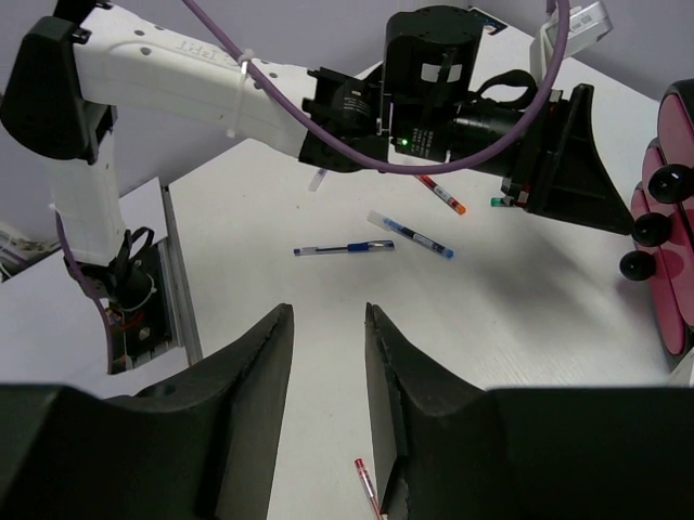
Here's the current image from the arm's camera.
The left/right displacement of the black knob @ (x=670, y=186) relative to the tool tip is 25.0 centimeters to the right.
To line up with the red pen @ (x=367, y=481), the gripper must shift right.
Laterally, the blue pen @ (x=372, y=246) lies away from the gripper tips by 3.8 centimeters to the right.
The forward offset of the blue pen @ (x=372, y=246) from the gripper's fingertips along the tool axis is 30.6 centimeters.
